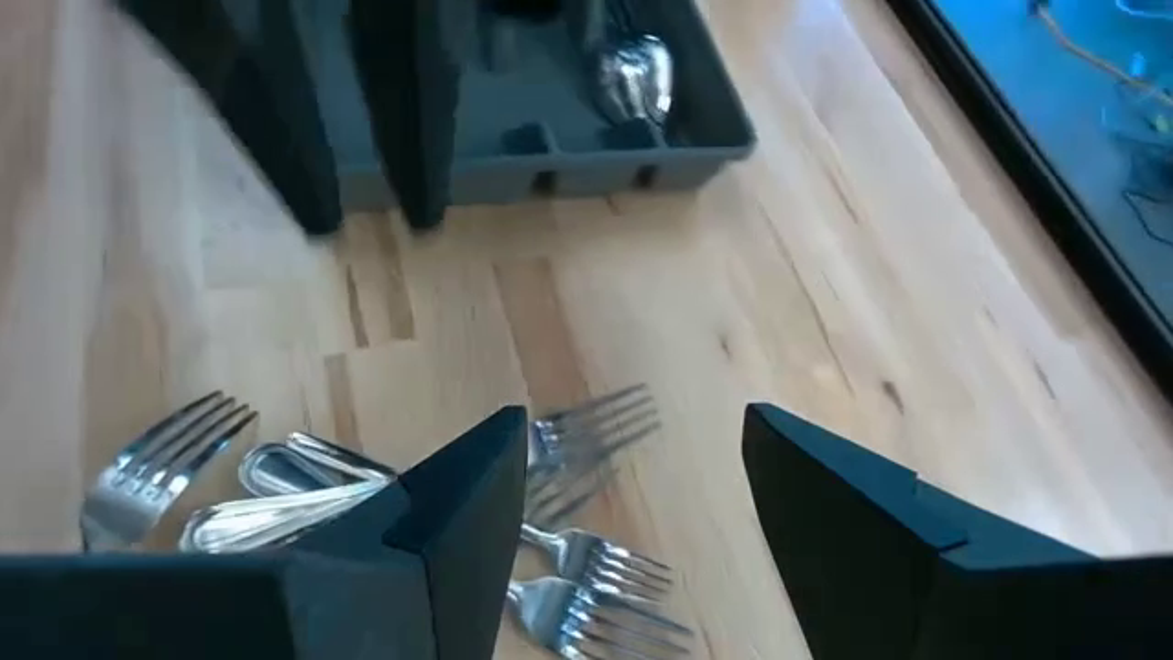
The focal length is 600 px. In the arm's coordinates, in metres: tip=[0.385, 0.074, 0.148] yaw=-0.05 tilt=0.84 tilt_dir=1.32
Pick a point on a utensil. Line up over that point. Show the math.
Utensil: pixel (592, 561)
Where the gripper would land: (531, 541)
Error right in the image: about 0.027 m
Error up in the image: about -0.008 m
Image right, in the arm's axes = (cos(yaw), sin(yaw)) = (cos(-0.05), sin(-0.05)) = (0.999, -0.050)
Image up, in the arm's axes = (-sin(yaw), cos(yaw)) = (0.050, 0.999)
Move = error right * image right + error up * image up = 0.027 * (0.999, -0.050) + (-0.008) * (0.050, 0.999) = (0.027, -0.009) m
Target = tip + move = (0.385, 0.074) + (0.027, -0.009) = (0.412, 0.065) m
Distance to move = sqrt(0.027^2 + (-0.009)^2) = 0.028 m
Lined up before moving (within 0.02 m)? 0.028 >= 0.02, so no
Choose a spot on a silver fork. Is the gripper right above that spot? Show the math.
Silver fork: pixel (140, 484)
Where the gripper would land: (531, 541)
Error right in the image: about -0.154 m
Error up in the image: about 0.015 m
Image right, in the arm's axes = (cos(yaw), sin(yaw)) = (cos(-0.05), sin(-0.05)) = (0.999, -0.050)
Image up, in the arm's axes = (-sin(yaw), cos(yaw)) = (0.050, 0.999)
Move = error right * image right + error up * image up = -0.154 * (0.999, -0.050) + 0.015 * (0.050, 0.999) = (-0.153, 0.023) m
Target = tip + move = (0.385, 0.074) + (-0.153, 0.023) = (0.232, 0.097) m
Distance to move = sqrt((-0.153)^2 + 0.023^2) = 0.155 m
Lined up (within 0.02 m)? 0.155 >= 0.02, so no
